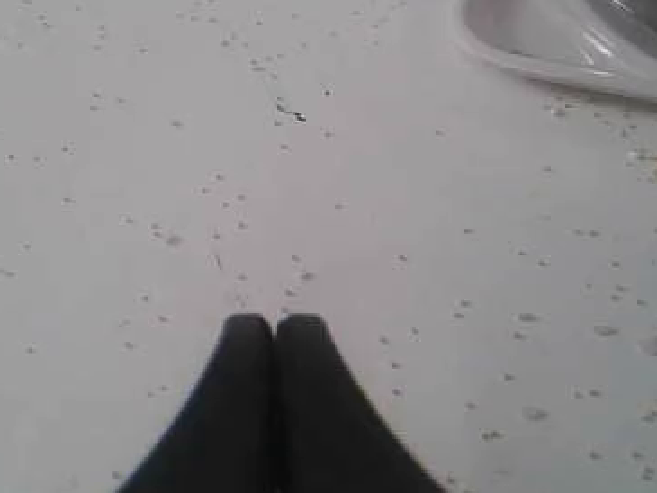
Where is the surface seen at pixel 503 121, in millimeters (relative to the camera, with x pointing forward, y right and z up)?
(317, 62, 44)

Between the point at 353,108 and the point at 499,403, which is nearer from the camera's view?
the point at 499,403

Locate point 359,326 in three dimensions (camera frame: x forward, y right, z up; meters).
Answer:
(0.269, 0.009, -0.023)

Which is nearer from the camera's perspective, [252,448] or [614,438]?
[252,448]

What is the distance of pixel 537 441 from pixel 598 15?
6.66 inches

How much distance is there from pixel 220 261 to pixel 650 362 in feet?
0.42

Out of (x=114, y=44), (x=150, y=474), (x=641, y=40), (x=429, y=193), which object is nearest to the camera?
(x=150, y=474)

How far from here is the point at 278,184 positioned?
302 mm

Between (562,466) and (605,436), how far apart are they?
0.01 metres

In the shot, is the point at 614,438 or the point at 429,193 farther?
the point at 429,193

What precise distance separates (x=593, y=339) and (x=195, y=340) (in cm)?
11.5

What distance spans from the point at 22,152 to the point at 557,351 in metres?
0.19

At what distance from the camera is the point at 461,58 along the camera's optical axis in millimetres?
337

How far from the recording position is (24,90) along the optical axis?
335mm

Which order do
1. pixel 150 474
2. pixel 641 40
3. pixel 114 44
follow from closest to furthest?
pixel 150 474
pixel 641 40
pixel 114 44

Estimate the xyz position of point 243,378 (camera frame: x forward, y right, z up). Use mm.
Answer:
(98, -9, -14)

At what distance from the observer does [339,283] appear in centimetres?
27.8

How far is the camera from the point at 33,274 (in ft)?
0.93

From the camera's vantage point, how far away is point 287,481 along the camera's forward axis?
0.300ft

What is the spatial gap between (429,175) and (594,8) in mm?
99

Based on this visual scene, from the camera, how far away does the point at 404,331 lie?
268mm

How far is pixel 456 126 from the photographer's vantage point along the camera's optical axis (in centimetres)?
31.6

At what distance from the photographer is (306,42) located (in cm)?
34.5
